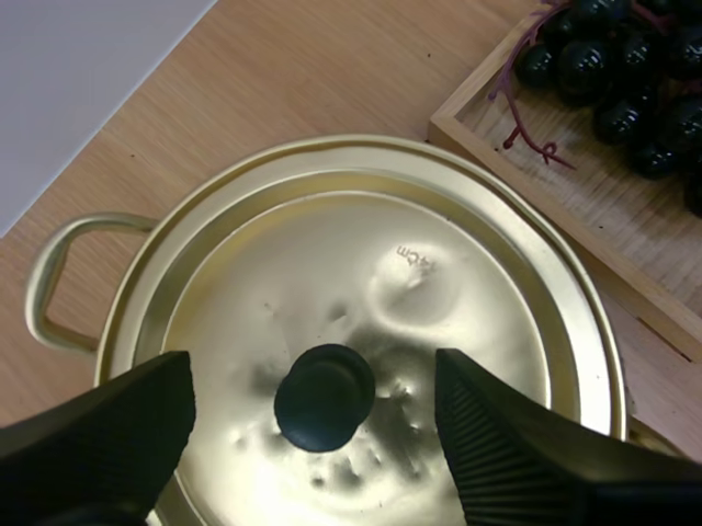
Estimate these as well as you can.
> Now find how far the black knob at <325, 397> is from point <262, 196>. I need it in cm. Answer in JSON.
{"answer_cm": 7.4}
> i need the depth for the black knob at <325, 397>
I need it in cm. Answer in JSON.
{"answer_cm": 11.1}
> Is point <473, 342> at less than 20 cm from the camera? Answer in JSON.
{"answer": true}
